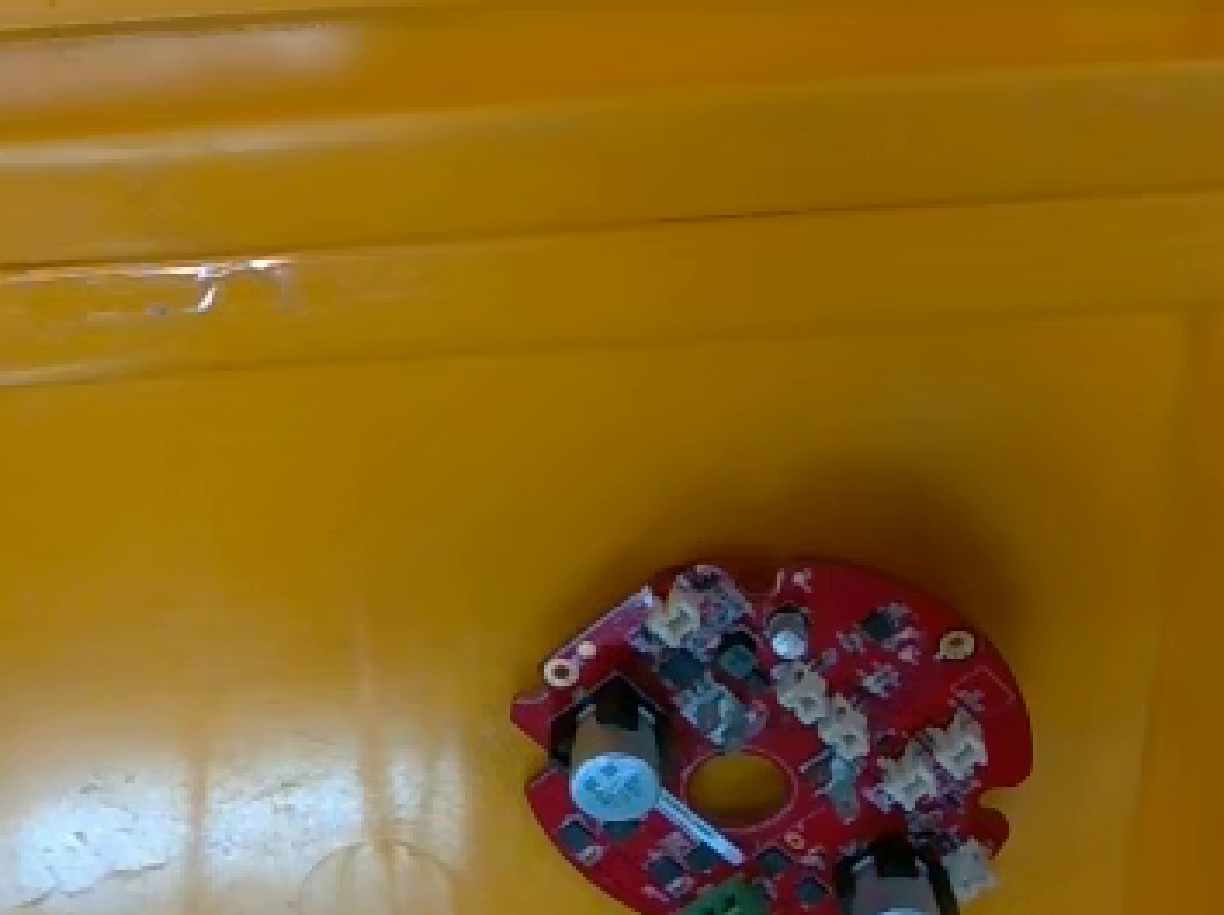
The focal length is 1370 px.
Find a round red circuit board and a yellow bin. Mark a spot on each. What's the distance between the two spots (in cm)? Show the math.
Round red circuit board: pixel (774, 781), depth ≈ 25.9 cm
Yellow bin: pixel (220, 653), depth ≈ 24.9 cm
Gap across the image ≈ 10.7 cm
Depth gap = 25.9 - 24.9 = 1.0 cm
Distance = √(gap across the image² + depth gap²) = √(10.7² + 1.0²) = 10.7 cm
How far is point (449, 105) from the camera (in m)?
0.157
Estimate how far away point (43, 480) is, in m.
0.236
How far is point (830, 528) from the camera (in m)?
0.245
